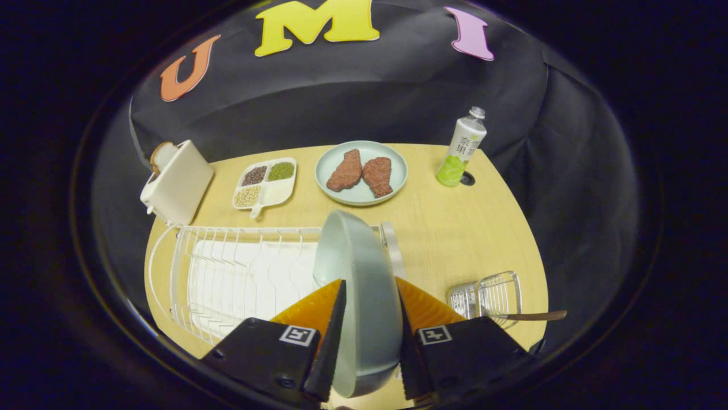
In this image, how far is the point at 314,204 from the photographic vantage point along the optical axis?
38.4 centimetres

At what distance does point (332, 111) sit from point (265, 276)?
512 mm

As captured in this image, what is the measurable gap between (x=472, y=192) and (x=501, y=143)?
451 mm

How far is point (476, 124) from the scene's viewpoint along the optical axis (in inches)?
10.28

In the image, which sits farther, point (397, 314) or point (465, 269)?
point (465, 269)

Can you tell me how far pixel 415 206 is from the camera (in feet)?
1.265

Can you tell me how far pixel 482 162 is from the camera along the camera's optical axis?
510 millimetres

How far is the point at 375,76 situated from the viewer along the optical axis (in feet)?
1.197

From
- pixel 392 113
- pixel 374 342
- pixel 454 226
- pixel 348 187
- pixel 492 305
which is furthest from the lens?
pixel 392 113

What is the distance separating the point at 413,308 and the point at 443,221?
0.303 m

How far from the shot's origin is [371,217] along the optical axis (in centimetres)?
36.8

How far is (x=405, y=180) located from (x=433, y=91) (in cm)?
35.5

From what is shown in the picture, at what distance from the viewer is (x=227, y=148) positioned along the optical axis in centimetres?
47.9

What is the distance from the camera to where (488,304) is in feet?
0.754

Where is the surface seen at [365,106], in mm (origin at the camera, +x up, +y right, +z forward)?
(348, -9, 457)

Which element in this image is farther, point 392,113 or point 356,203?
point 392,113

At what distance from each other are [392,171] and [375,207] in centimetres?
12.4

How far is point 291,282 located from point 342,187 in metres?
0.249

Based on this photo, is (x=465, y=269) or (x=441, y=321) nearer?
(x=441, y=321)

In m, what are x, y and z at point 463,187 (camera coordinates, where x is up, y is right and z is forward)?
(0.068, 0.245, 0.428)

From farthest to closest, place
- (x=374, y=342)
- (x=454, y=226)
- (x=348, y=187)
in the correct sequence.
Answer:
(x=348, y=187), (x=454, y=226), (x=374, y=342)

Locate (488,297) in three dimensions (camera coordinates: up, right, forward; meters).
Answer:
(-0.182, 0.216, 0.241)

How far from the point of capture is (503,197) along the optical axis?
15.95 inches
